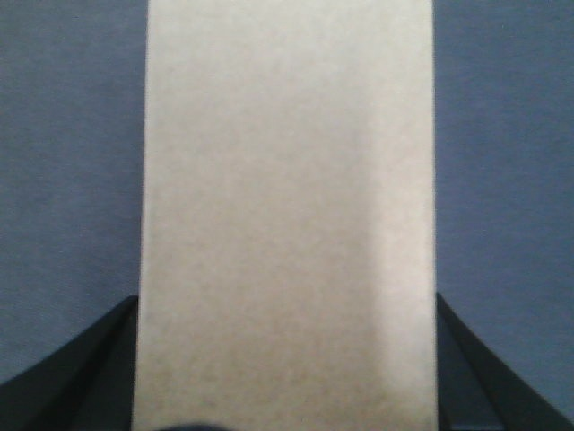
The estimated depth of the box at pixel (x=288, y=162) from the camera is 8.7 centimetres.
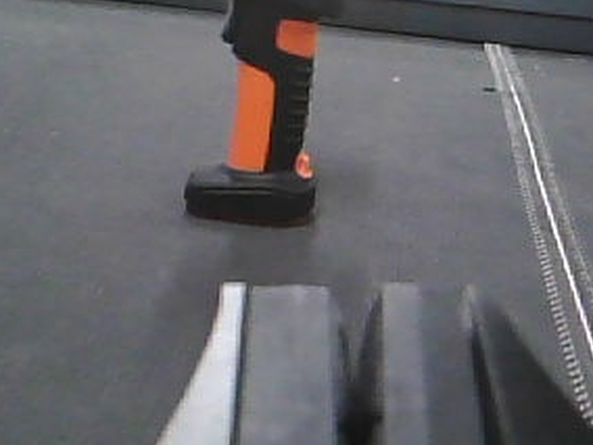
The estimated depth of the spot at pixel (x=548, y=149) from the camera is 77.1 centimetres.
